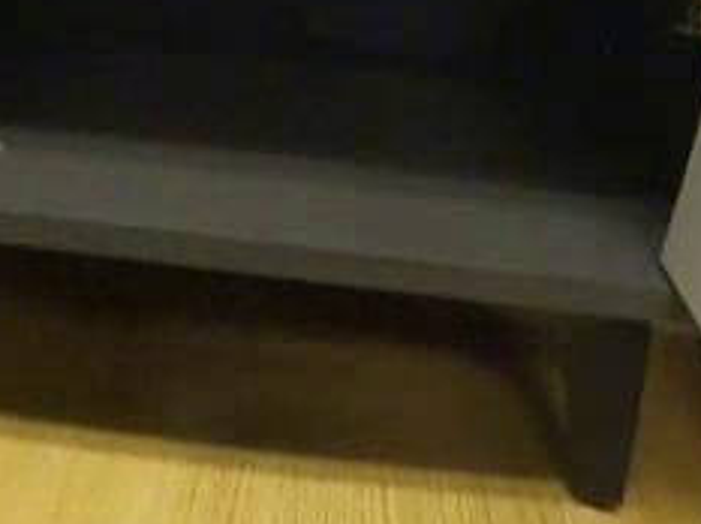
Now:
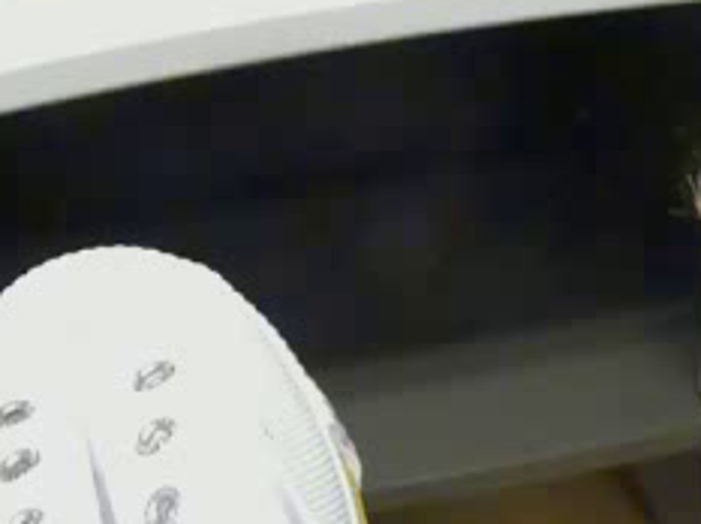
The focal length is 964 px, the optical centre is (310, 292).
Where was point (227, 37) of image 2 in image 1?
out of view
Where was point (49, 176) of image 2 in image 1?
out of view
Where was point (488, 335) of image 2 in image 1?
[446, 178]
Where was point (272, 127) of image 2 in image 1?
out of view
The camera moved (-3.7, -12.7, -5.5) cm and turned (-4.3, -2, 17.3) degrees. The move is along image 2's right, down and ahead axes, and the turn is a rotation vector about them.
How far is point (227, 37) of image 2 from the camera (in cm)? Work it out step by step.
Match in image 1: out of view, so can't triangulate
Depth ≈ 33.1 cm
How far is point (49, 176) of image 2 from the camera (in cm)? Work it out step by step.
Match in image 1: out of view, so can't triangulate
Depth ≈ 62.8 cm
